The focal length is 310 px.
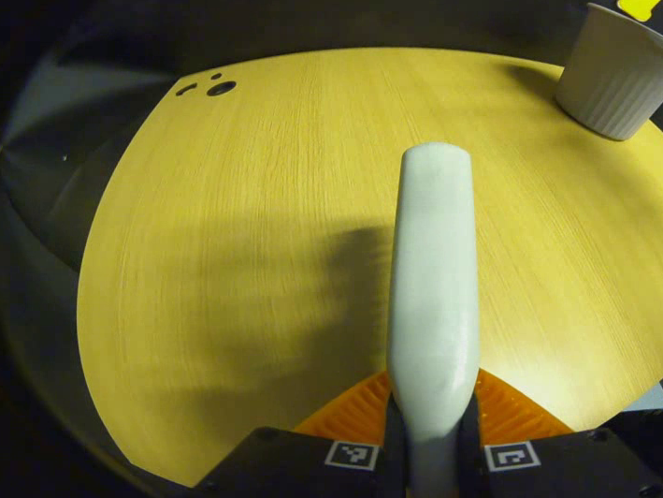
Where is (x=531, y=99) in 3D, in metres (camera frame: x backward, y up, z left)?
(-0.350, 0.285, -0.306)

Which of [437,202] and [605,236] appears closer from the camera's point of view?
[437,202]

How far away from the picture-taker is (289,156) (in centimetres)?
31.8

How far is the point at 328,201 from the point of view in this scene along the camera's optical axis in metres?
0.280

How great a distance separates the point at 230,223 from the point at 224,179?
6.9 cm

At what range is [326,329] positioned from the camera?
221 mm

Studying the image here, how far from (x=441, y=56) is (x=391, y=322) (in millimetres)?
577

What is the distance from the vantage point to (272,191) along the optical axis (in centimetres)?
29.5

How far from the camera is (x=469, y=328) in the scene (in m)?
0.103

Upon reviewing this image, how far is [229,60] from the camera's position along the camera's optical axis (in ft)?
1.547

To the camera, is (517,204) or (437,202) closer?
(437,202)

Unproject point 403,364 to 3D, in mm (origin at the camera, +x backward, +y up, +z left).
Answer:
(-104, -50, -24)

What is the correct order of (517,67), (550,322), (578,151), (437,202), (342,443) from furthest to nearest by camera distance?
(517,67)
(578,151)
(550,322)
(437,202)
(342,443)

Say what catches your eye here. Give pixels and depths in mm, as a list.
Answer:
- bin (624, 75): 190 mm
- counter (252, 267): 256 mm
- small broom (434, 267): 113 mm

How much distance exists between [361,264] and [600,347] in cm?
23.1

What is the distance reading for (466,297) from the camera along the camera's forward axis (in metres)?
0.107

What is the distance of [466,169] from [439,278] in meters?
0.067

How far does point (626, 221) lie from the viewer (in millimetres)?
221
